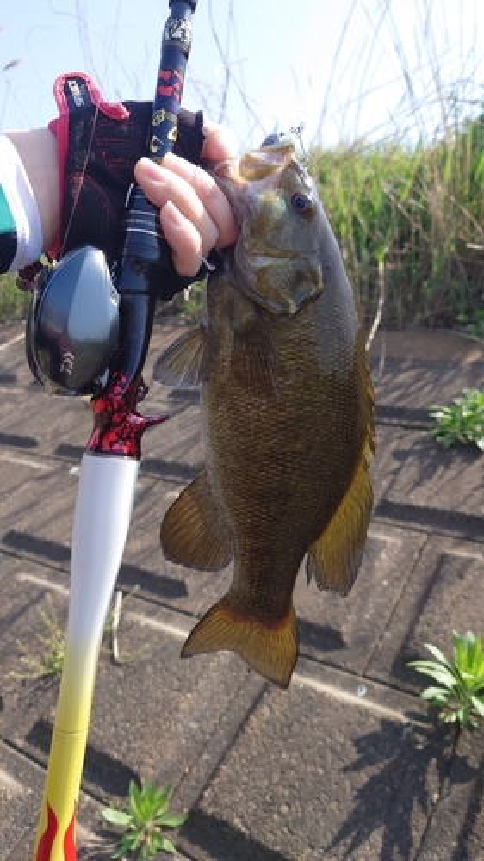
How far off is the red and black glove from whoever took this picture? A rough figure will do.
about 53 cm

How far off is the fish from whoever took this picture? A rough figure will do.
about 50 cm

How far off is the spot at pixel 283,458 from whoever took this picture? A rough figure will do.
about 50 cm

